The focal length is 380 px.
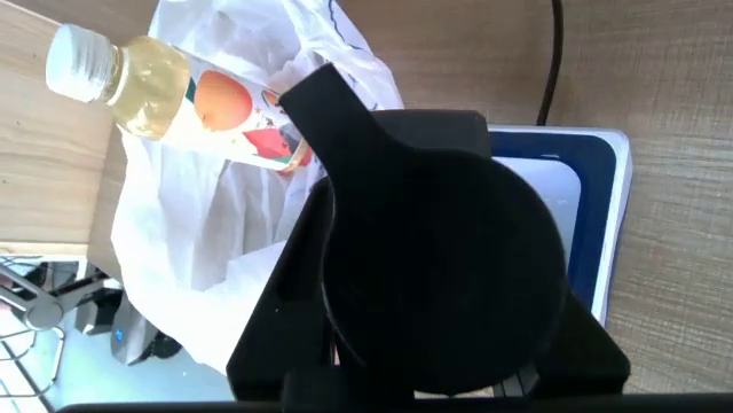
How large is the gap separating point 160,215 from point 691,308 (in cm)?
40.9

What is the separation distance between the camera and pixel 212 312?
0.911 feet

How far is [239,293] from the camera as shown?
0.268 meters

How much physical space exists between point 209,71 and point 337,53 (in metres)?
0.092

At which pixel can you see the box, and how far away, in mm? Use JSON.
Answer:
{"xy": [594, 172], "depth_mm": 147}

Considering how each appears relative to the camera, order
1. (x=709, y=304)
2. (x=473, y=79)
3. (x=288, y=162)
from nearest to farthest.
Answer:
(x=709, y=304)
(x=473, y=79)
(x=288, y=162)

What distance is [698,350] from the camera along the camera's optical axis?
0.173 meters

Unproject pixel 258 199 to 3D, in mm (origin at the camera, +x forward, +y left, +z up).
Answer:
(359, 104, 7)

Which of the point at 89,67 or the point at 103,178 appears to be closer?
the point at 89,67

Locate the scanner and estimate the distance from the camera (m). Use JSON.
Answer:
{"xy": [590, 218], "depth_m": 0.146}

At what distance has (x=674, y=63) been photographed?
19.3cm

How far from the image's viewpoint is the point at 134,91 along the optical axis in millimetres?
223

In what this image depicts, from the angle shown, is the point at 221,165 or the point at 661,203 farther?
the point at 221,165

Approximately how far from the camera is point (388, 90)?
0.207 metres

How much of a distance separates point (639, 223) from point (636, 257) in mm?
18

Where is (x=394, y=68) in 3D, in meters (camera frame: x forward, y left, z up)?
(0.293, -0.021, 0.108)

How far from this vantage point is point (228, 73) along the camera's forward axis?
0.265 m

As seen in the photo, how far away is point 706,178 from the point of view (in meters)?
0.180

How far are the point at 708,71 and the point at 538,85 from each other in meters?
0.077
